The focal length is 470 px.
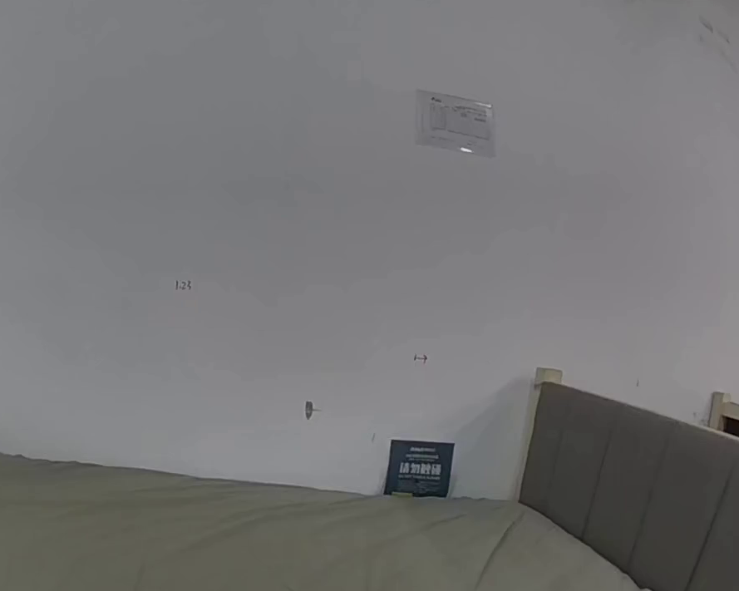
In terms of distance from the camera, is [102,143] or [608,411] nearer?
[608,411]

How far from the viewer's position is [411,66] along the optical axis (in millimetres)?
1242

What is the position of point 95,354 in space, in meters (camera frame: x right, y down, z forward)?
(-0.687, 0.133, 1.043)

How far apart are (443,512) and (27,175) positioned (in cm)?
137.3

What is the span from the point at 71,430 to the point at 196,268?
54.5 cm

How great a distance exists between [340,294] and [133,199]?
0.58 meters

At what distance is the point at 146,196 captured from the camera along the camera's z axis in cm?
109.4

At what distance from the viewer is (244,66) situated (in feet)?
3.80

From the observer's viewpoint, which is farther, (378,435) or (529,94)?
(529,94)

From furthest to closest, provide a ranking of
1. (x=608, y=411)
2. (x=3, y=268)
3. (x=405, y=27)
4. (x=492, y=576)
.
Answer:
(x=405, y=27), (x=3, y=268), (x=608, y=411), (x=492, y=576)

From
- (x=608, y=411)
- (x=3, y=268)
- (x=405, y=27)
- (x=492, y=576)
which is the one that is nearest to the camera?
(x=492, y=576)

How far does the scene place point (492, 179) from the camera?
1269mm

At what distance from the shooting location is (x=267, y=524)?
0.80 meters

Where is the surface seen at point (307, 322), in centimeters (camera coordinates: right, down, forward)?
(-15.2, 6.5, 115.5)

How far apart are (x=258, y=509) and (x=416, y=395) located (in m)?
0.51

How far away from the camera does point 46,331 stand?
3.345 feet

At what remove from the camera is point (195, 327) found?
110.0 cm

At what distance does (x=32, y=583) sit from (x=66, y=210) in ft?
3.10

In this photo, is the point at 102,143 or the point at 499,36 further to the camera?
the point at 499,36

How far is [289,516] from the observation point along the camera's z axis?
2.791 ft

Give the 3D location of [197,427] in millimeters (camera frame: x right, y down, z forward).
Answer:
(-425, 326, 1085)

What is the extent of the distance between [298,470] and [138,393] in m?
0.46

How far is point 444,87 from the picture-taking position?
4.125 ft
